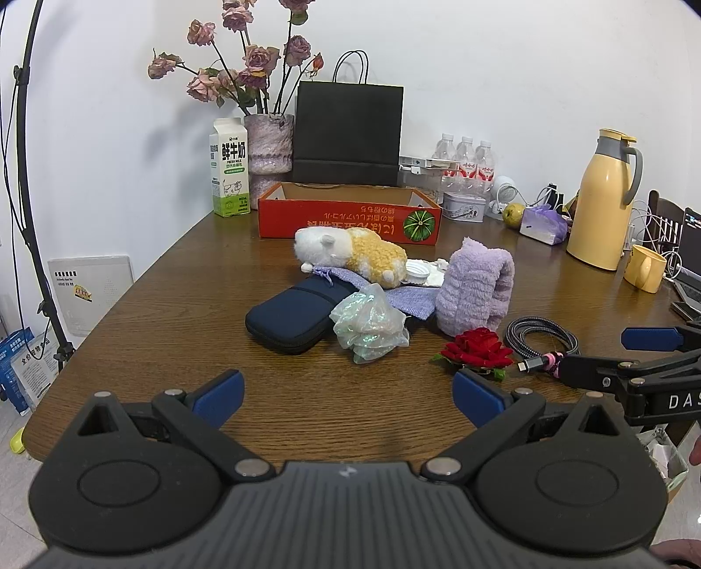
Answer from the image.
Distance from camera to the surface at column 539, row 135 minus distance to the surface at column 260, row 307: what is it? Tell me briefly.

by 52.9 cm

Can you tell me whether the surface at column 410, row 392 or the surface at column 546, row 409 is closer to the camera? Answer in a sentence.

The nearer one is the surface at column 546, row 409.

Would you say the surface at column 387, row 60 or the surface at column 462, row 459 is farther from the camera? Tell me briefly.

Probably the surface at column 387, row 60.

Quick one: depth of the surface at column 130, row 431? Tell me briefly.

Somewhere near 6.4 cm.

